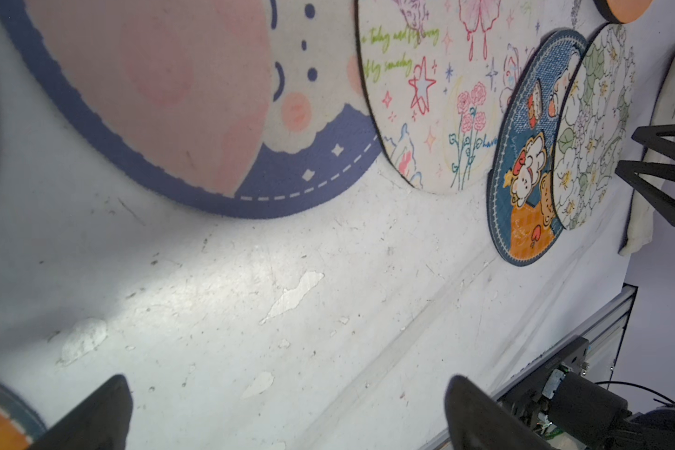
The purple coaster near (167,62) lies roughly 110 mm from the fingertips.
